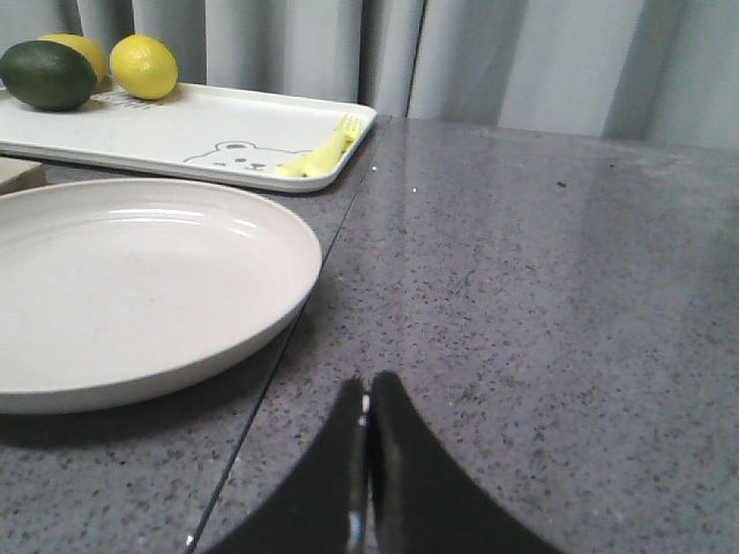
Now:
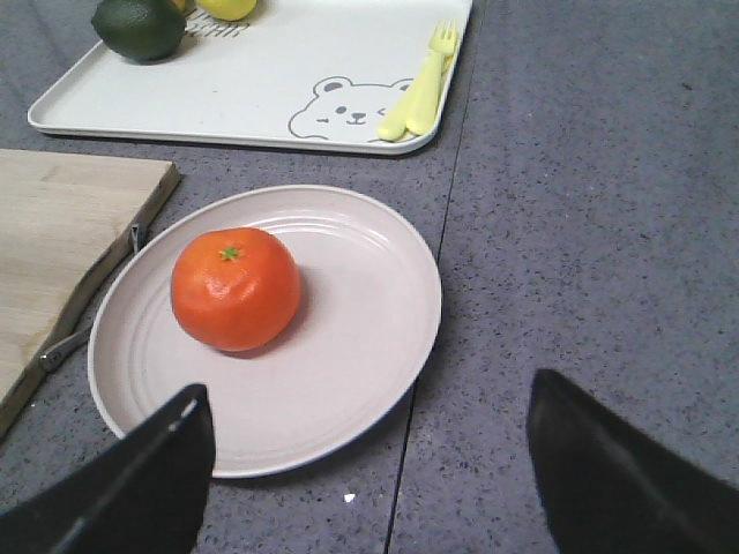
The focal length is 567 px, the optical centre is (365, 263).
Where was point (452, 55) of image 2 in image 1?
[353, 141]
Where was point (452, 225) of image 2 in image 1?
[340, 244]
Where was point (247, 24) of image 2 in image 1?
[160, 104]
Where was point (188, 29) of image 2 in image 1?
[99, 99]
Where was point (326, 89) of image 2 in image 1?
[228, 147]
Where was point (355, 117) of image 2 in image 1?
[253, 165]
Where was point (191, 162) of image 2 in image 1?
[64, 177]
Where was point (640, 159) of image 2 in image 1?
[523, 221]
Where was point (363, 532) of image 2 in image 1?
[175, 499]
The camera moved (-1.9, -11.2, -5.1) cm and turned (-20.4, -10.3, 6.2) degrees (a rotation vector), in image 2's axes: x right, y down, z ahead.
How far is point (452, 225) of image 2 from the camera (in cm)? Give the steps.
In image 1: (340, 244)
Lens distortion: small
Corrected for the turn = (340, 244) rotated by (20.4, 10.3, -6.2) degrees = (432, 26)
Disparity in y = 26 − 225 = -199 px
Pixels from centre = 26 − 263 = -237 px
Depth = (focal length × move down − pixels from centre × move ahead) ÷ disparity = (567 × (-11.2) − (-237) × (-5.1)) ÷ (-199) = (-6350.4 − 1208.7) ÷ (-199) = -7559.1 ÷ (-199) = 38.0 cm
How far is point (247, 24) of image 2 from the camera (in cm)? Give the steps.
In image 1: (160, 104)
Lens distortion: small
Corrected for the turn = (160, 104) rotated by (20.4, 10.3, -6.2) degrees = (216, -110)
Disparity in y = -110 − 24 = -134 px
Pixels from centre = -110 − 263 = -373 px
Depth = (focal length × move down − pixels from centre × move ahead) ÷ disparity = (567 × (-11.2) − (-373) × (-5.1)) ÷ (-134) = (-6350.4 − 1902.3) ÷ (-134) = -8252.7 ÷ (-134) = 61.6 cm
